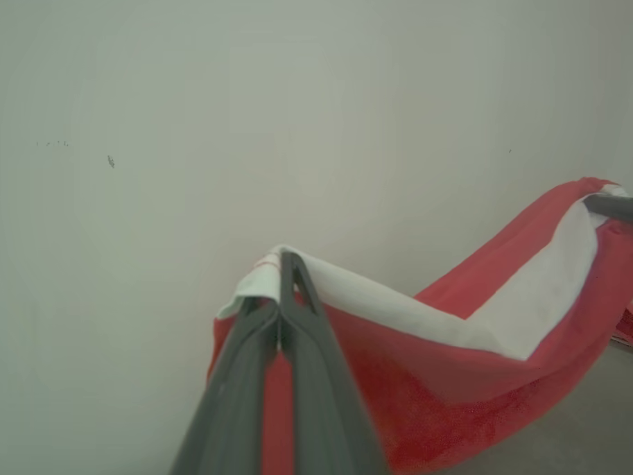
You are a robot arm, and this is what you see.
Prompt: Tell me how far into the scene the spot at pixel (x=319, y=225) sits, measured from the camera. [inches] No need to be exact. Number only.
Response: 16

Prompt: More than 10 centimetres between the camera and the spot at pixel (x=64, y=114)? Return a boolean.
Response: true

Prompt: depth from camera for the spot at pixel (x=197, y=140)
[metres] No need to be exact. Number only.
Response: 0.31

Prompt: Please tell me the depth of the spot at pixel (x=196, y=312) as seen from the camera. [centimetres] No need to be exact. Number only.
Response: 35

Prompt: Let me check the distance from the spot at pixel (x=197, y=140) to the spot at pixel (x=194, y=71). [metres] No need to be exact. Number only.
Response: 0.06

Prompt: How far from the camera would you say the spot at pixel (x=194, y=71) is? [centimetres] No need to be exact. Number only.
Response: 30

